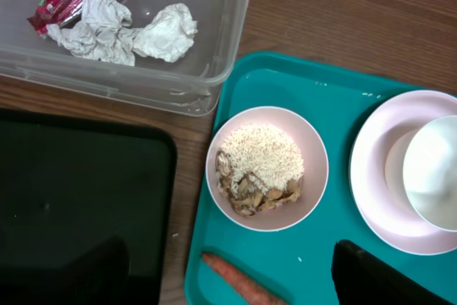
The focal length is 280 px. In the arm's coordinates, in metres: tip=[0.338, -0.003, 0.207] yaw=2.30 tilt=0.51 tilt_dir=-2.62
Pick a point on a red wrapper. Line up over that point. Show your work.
Red wrapper: at (55, 13)
Going straight down, the gripper lands at: (211, 195)
Gap right in the picture ≈ -0.146 m
Gap up in the picture ≈ 0.168 m
Picture right, in the arm's axes = (cos(yaw), sin(yaw)) = (cos(2.30), sin(2.30)) = (-0.666, 0.746)
Picture up, in the arm's axes = (-sin(yaw), cos(yaw)) = (-0.746, -0.666)
Move = gap right × picture right + gap up × picture up = -0.146 × (-0.666, 0.746) + 0.168 × (-0.746, -0.666) = (-0.028, -0.221) m
New position = tip + move = (0.338, -0.003) + (-0.028, -0.221) = (0.310, -0.224) m
Distance to move = √((-0.028)² + (-0.221)²) = 0.223 m
Lined up before moving (within 0.02 m)? 0.223 ≥ 0.02, so no
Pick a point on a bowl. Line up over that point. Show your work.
Bowl: at (280, 219)
Going straight down, the gripper lands at: (211, 195)
Gap right in the picture ≈ 0.071 m
Gap up in the picture ≈ -0.024 m
Picture right, in the arm's axes = (cos(yaw), sin(yaw)) = (cos(2.30), sin(2.30)) = (-0.666, 0.746)
Picture up, in the arm's axes = (-sin(yaw), cos(yaw)) = (-0.746, -0.666)
Move = gap right × picture right + gap up × picture up = 0.071 × (-0.666, 0.746) + (-0.024) × (-0.746, -0.666) = (-0.029, 0.069) m
New position = tip + move = (0.338, -0.003) + (-0.029, 0.069) = (0.309, 0.066) m
Distance to move = √((-0.029)² + 0.069²) = 0.075 m
Lined up before moving (within 0.02 m)? 0.075 ≥ 0.02, so no
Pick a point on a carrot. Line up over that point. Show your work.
Carrot: at (239, 283)
Going straight down, the gripper lands at: (211, 195)
Gap right in the picture ≈ 0.032 m
Gap up in the picture ≈ -0.095 m
Picture right, in the arm's axes = (cos(yaw), sin(yaw)) = (cos(2.30), sin(2.30)) = (-0.666, 0.746)
Picture up, in the arm's axes = (-sin(yaw), cos(yaw)) = (-0.746, -0.666)
Move = gap right × picture right + gap up × picture up = 0.032 × (-0.666, 0.746) + (-0.095) × (-0.746, -0.666) = (0.050, 0.087) m
New position = tip + move = (0.338, -0.003) + (0.050, 0.087) = (0.388, 0.084) m
Distance to move = √(0.050² + 0.087²) = 0.100 m
Lined up before moving (within 0.02 m)? 0.100 ≥ 0.02, so no
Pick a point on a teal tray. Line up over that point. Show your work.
Teal tray: at (312, 88)
Going straight down, the gripper lands at: (211, 195)
Gap right in the picture ≈ 0.118 m
Gap up in the picture ≈ 0.120 m
Picture right, in the arm's axes = (cos(yaw), sin(yaw)) = (cos(2.30), sin(2.30)) = (-0.666, 0.746)
Picture up, in the arm's axes = (-sin(yaw), cos(yaw)) = (-0.746, -0.666)
Move = gap right × picture right + gap up × picture up = 0.118 × (-0.666, 0.746) + 0.120 × (-0.746, -0.666) = (-0.168, 0.008) m
New position = tip + move = (0.338, -0.003) + (-0.168, 0.008) = (0.170, 0.005) m
Distance to move = √((-0.168)² + 0.008²) = 0.168 m
Lined up before moving (within 0.02 m)? 0.168 ≥ 0.02, so no
